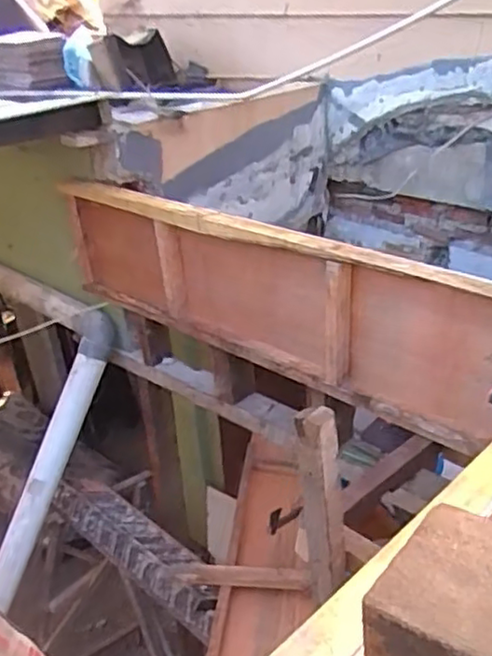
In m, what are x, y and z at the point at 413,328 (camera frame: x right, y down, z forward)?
(0.377, 0.001, 1.455)

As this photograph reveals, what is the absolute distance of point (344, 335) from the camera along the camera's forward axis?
1.581m

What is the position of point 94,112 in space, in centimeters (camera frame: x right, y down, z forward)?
(-43.2, -61.5, 196.1)

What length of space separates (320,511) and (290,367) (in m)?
0.621

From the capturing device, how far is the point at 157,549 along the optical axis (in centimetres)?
241.2

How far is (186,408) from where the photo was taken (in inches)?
108.53

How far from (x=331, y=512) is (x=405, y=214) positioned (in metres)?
1.606

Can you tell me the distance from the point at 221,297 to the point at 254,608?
1.033 meters

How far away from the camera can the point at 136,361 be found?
2.377m

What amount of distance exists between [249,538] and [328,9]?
74.50 inches

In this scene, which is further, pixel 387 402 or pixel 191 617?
pixel 191 617

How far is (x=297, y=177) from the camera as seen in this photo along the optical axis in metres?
2.514

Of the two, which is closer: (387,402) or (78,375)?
(387,402)

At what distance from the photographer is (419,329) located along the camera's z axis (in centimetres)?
144.4

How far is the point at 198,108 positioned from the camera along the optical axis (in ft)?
7.256

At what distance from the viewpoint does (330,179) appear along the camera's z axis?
262.2 centimetres

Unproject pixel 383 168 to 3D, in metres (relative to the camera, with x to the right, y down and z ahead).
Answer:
(0.510, -0.588, 2.449)

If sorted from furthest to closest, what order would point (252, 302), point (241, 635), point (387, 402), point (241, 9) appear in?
point (241, 9) > point (241, 635) > point (252, 302) > point (387, 402)

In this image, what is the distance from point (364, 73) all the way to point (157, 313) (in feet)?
3.595

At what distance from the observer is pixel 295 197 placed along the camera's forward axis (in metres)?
2.534

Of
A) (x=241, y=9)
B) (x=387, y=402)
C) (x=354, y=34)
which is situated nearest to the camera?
(x=387, y=402)

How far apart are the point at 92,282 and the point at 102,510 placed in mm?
907

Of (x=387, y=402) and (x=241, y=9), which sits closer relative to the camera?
(x=387, y=402)
